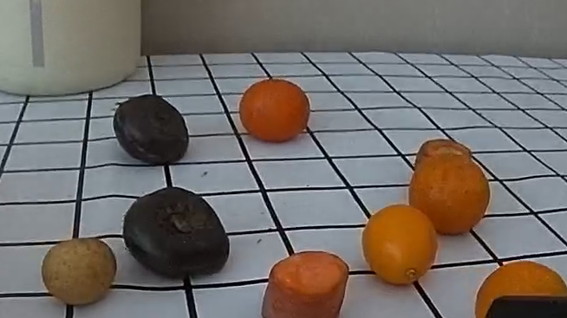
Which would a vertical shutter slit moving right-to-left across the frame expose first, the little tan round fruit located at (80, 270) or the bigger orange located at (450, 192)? the bigger orange
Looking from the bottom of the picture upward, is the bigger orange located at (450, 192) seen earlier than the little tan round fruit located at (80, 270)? no
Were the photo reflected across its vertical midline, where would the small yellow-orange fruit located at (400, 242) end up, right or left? left
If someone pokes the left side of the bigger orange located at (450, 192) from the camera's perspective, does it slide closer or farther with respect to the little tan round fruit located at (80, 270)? farther
